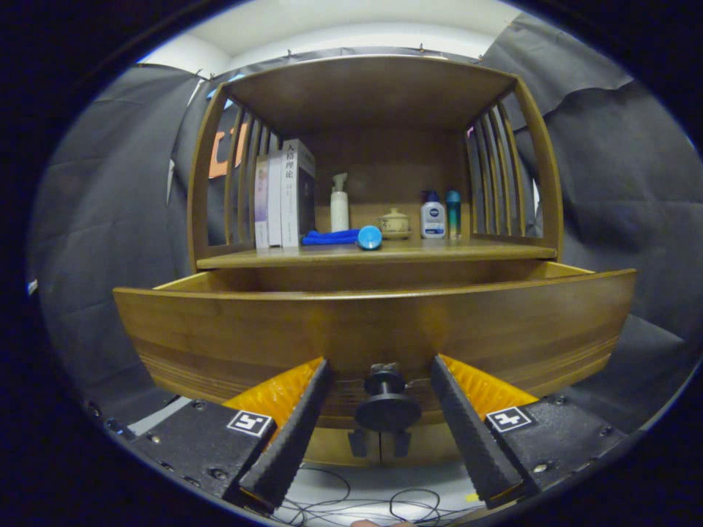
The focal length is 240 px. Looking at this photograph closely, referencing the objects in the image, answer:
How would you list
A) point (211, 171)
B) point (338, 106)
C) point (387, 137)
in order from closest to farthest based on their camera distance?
point (338, 106)
point (387, 137)
point (211, 171)

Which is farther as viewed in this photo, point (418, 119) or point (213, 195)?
point (213, 195)

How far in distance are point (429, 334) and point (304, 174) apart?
1.644 ft

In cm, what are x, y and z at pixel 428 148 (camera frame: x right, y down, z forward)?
(20.4, -37.2, 56.2)

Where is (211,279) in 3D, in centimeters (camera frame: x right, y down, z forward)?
(-19.8, 2.5, 28.9)

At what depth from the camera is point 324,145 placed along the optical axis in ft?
1.94

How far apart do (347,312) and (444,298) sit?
0.06 m

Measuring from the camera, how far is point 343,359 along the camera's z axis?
13.9 cm

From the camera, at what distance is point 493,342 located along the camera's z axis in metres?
0.13

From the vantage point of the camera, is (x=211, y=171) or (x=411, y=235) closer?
(x=411, y=235)

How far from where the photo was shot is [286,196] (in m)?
0.46

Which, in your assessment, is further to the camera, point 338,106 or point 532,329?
point 338,106

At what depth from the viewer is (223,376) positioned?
0.15 m

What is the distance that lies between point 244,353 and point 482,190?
0.58 m

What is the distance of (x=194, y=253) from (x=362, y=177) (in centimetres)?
47.0

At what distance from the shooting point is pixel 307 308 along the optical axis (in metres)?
0.13

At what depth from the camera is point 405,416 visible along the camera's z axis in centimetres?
9.5

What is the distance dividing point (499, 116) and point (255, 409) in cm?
64.0

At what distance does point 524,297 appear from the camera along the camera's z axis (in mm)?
121

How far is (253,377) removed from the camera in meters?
0.15

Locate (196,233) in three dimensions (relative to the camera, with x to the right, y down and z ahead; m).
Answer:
(-0.234, -0.052, 0.293)

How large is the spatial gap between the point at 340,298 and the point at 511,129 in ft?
1.60

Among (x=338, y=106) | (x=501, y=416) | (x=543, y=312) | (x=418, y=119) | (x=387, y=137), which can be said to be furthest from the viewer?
(x=387, y=137)
